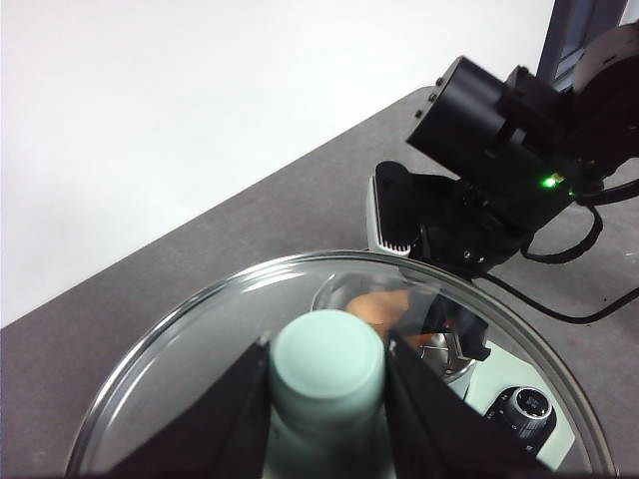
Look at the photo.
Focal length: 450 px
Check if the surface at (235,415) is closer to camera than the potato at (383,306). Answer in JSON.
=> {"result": true}
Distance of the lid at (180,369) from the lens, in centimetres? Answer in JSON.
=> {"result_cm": 16.0}
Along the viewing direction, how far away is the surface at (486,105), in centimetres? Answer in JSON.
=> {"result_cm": 24.6}
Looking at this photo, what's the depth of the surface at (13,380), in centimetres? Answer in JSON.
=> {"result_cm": 53.3}
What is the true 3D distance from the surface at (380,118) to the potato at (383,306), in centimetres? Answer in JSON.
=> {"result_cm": 81.2}
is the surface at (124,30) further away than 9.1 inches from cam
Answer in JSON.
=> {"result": true}
